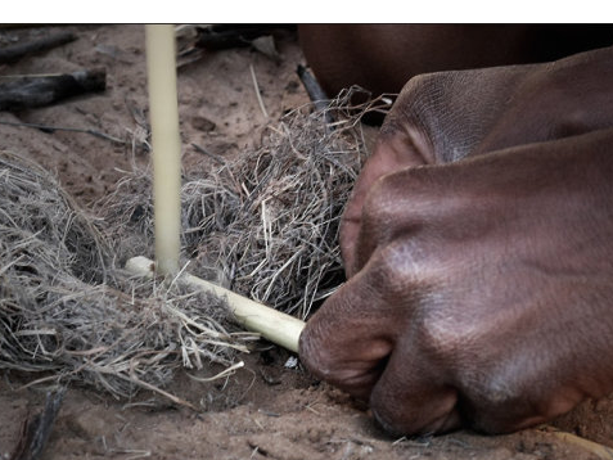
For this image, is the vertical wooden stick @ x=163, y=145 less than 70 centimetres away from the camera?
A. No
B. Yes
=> B
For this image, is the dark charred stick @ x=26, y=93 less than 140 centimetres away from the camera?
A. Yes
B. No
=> A
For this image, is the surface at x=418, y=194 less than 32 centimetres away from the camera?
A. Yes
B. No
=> B
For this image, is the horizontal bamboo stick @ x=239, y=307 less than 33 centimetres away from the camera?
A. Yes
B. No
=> B
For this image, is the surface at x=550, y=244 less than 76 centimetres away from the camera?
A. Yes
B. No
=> A
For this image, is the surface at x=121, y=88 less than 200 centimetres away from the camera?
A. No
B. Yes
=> B
